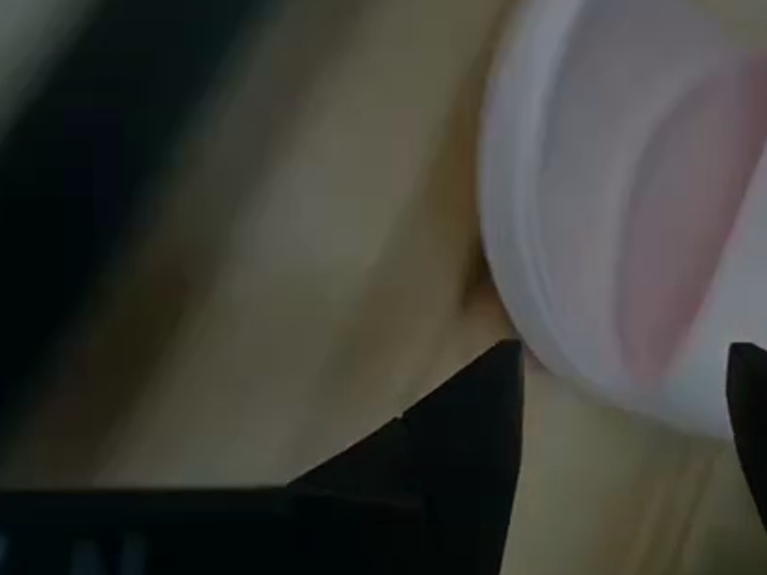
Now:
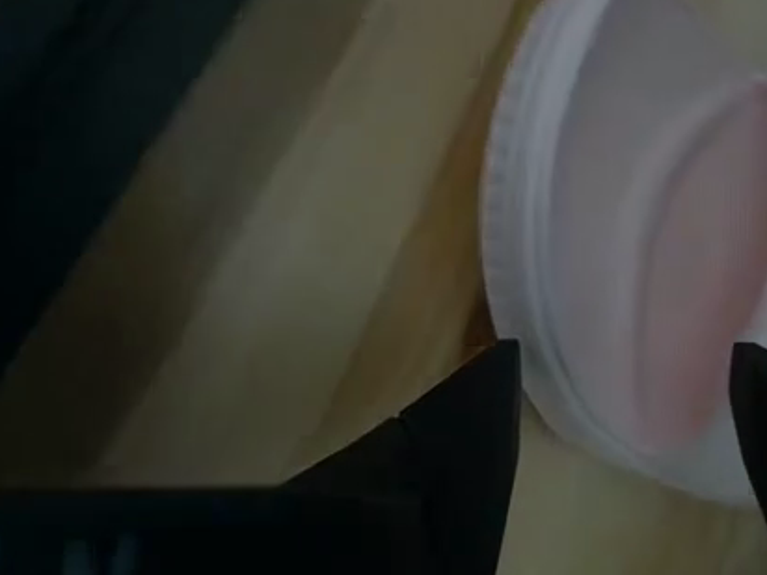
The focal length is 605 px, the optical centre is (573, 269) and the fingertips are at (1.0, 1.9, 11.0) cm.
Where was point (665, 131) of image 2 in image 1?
[645, 103]
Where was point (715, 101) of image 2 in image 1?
[692, 81]
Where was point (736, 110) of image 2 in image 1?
[712, 89]
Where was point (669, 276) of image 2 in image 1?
[647, 230]
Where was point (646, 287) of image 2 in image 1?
[627, 239]
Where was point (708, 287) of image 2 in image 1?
[681, 241]
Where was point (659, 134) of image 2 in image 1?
[640, 106]
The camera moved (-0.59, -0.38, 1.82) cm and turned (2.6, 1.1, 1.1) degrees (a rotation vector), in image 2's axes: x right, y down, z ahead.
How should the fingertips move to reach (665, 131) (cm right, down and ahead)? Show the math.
Same point in image 1: (645, 103)
Lens distortion: small
With the camera's turn undone = (645, 103) rotated by (-2.6, -1.1, -1.1) degrees = (630, 131)
Parallax in x = 630 - 665 = -35 px
Pixels from centre = 630 - 573 = 57 px
Depth = (focal length * move right - pixels from centre * move ahead) / parallax = (605 * (-0.59) - 57 * 1.82) / (-35) = (-356.95 - 103.74) / (-35) = -460.69 / (-35) = 13.2 cm
Right of the camera = (x - centre x) * depth / focal length = (665 - 573) * 13.2 / 605 = 2.0 cm
Down from the camera = (y - centre y) * depth / focal length = (131 - 269) * 13.2 / 605 = -3.0 cm
From the fingertips = (right, down, depth) - fingertips = (2.0, -3.0, 13.2) - (1.0, 1.9, 11.0) = (1.0, -4.9, 2.2) cm
Would the fingertips close on that exact spot? no
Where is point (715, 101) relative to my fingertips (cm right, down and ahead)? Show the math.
Same point in image 1: (692, 81)
Lens distortion: small
With the camera's turn undone = (692, 81) rotated by (-2.6, -1.1, -1.1) degrees = (675, 109)
Parallax in x = 675 - 715 = -40 px
Pixels from centre = 675 - 573 = 102 px
Depth = (focal length * move right - pixels from centre * move ahead) / parallax = (605 * (-0.59) - 102 * 1.82) / (-40) = (-356.95 - 185.64) / (-40) = -542.59 / (-40) = 13.6 cm
Right of the camera = (x - centre x) * depth / focal length = (715 - 573) * 13.6 / 605 = 3.2 cm
Down from the camera = (y - centre y) * depth / focal length = (101 - 269) * 13.6 / 605 = -3.8 cm
From the fingertips = (right, down, depth) - fingertips = (3.2, -3.8, 13.6) - (1.0, 1.9, 11.0) = (2.2, -5.7, 2.6) cm
Would the fingertips close on that exact spot? no
